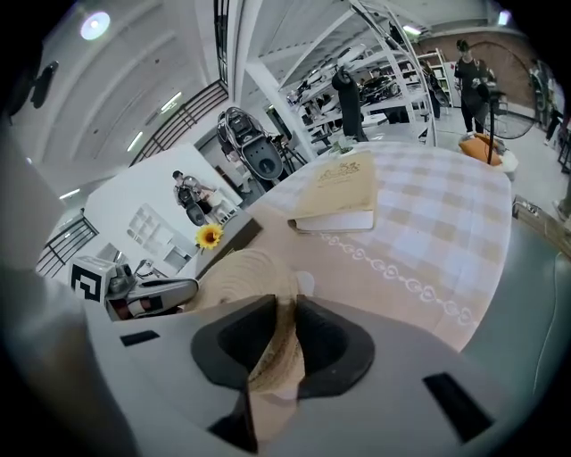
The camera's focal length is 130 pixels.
Point (x=202, y=119) has a depth from the camera of 2.99 m.
The depth of point (x=208, y=123) is 3.11 m.
The distance from the camera to point (x=327, y=152) exceeds that to point (x=351, y=170) by 0.29 m.
